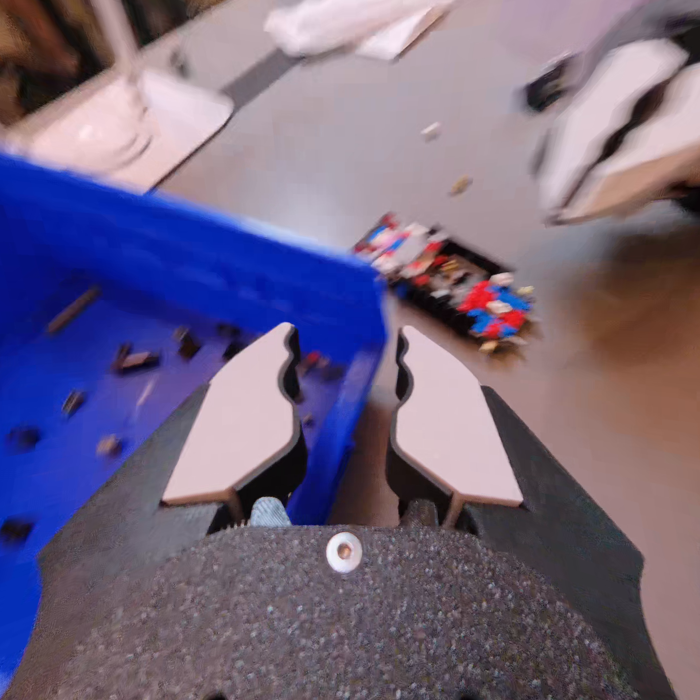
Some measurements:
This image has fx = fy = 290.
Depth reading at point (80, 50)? About 128.5 cm.
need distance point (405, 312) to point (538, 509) About 18.5 cm.
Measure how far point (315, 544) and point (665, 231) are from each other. About 36.9 cm.
